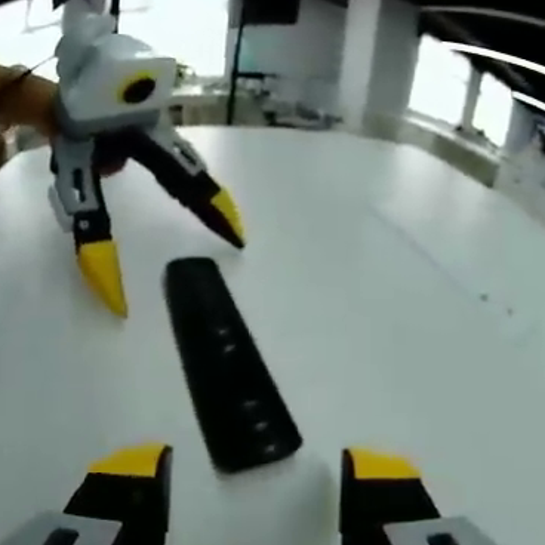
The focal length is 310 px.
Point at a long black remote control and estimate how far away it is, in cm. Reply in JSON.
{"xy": [248, 427], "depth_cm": 13.3}
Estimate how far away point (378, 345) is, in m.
0.19
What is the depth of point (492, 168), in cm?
198.4
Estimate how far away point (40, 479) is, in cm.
10.4
